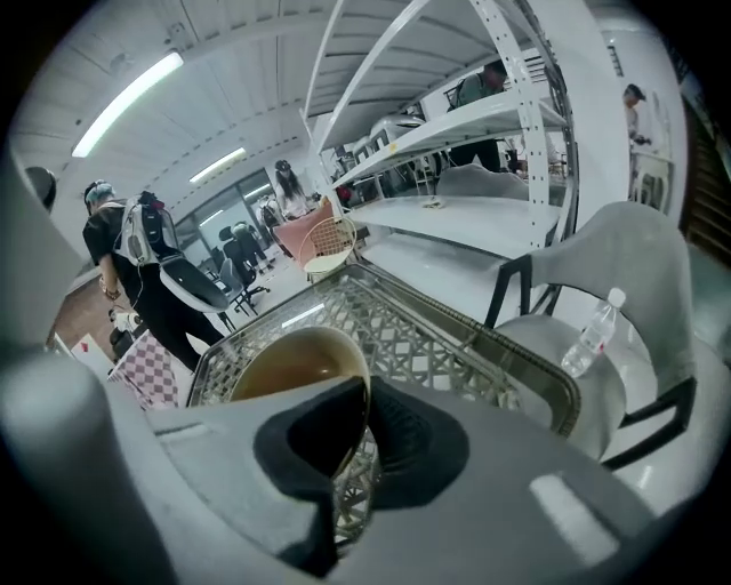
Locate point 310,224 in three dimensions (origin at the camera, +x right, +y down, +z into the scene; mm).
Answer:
(-525, -643, 1488)

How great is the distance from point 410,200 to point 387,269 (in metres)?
0.65

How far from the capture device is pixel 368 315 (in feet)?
1.14

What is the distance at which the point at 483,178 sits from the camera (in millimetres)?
865

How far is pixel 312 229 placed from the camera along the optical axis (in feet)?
4.96

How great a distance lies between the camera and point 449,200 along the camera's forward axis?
1030 millimetres

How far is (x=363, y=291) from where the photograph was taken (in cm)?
42.5

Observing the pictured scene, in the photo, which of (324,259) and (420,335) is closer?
(420,335)

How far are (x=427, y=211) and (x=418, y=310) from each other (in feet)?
2.81

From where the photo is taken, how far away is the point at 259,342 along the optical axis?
397 mm

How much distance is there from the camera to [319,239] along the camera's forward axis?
1669 mm

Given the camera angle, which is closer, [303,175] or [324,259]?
[324,259]

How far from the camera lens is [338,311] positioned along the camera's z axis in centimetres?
39.9

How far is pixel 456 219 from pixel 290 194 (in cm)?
209.8

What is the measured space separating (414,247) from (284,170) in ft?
6.11

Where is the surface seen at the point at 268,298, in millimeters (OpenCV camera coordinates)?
(-1465, 71, 2378)

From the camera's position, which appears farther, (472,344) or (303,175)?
(303,175)
